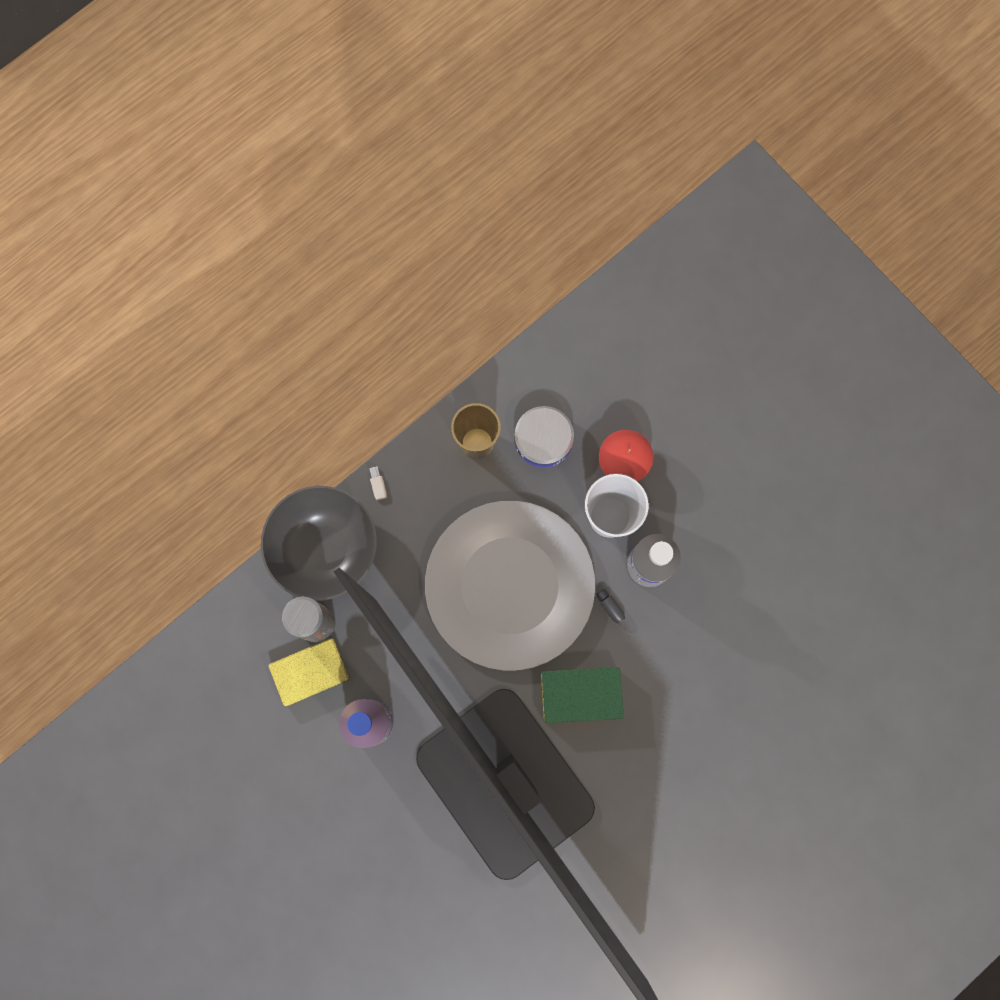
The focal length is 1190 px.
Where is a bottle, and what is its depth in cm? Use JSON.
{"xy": [653, 561], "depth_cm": 155.8}
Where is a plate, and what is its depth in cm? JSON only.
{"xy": [509, 585], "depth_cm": 168.9}
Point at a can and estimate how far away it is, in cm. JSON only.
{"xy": [308, 619], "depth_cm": 155.1}
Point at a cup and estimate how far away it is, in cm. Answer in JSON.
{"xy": [476, 429], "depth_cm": 172.8}
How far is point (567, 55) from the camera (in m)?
2.824
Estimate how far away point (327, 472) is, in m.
2.649
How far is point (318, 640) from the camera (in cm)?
164.7
